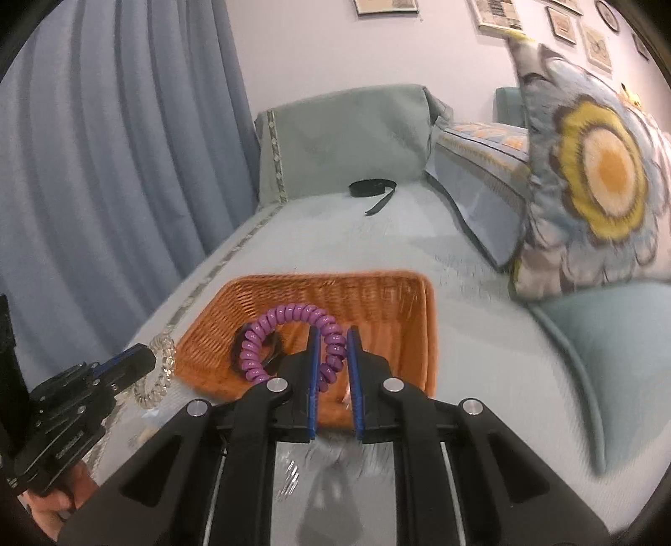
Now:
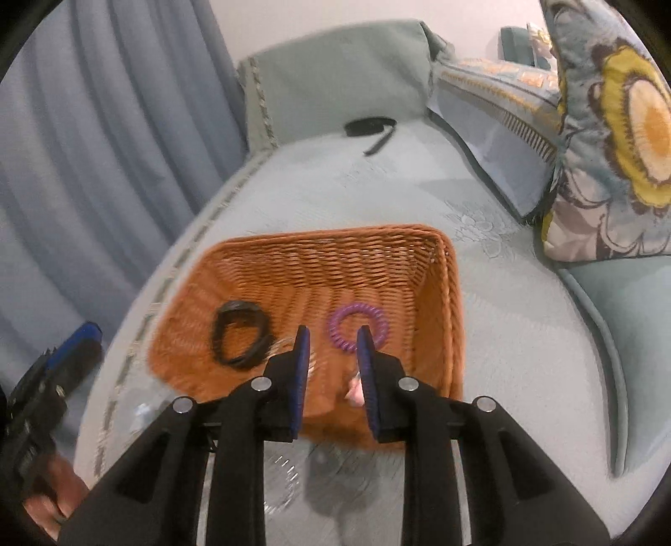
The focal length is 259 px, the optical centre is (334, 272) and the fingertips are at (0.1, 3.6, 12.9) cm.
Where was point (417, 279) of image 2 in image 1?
[403, 315]
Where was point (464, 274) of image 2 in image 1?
[442, 311]
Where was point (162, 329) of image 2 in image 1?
[185, 342]
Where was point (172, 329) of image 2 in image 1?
[193, 344]
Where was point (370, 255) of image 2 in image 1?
[366, 296]
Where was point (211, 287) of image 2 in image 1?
[229, 313]
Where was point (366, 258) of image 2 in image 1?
[363, 297]
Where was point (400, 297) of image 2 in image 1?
[390, 331]
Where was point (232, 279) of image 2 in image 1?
[248, 309]
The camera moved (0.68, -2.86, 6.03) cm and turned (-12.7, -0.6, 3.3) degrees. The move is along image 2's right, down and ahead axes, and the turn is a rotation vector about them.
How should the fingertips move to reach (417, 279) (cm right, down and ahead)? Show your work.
Match in image 1: (403, 315)
Lens distortion: small
Without the rotation = (403, 315) rotated by (12.7, 0.6, -3.3) degrees = (406, 253)
Disparity in y = 253 - 279 = -26 px
Pixels from centre = 253 - 272 = -19 px
Depth = (focal length * move down - pixels from centre * move ahead) / disparity = (259 * (-2.86) - (-19) * 6.03) / (-26) = (-740.74 - (-114.57)) / (-26) = -626.17 / (-26) = 24.1 cm
Right of the camera: about 7.9 cm
Down from the camera: about 0.7 cm
Offset = (right, down, depth) - fingertips = (7.9, 0.7, 24.1) - (0.1, 3.6, 12.9) = (7.8, -2.9, 11.2) cm
Would the fingertips close on that exact spot? no
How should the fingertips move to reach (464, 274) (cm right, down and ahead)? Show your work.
Match in image 1: (442, 311)
Lens distortion: too large to triangulate
Estimated depth: about 27.3 cm
Right of the camera: about 14.9 cm
Down from the camera: about 0.2 cm
Offset = (right, down, depth) - fingertips = (14.9, 0.2, 27.3) - (0.1, 3.6, 12.9) = (14.8, -3.4, 14.4) cm
Would the fingertips close on that exact spot? no
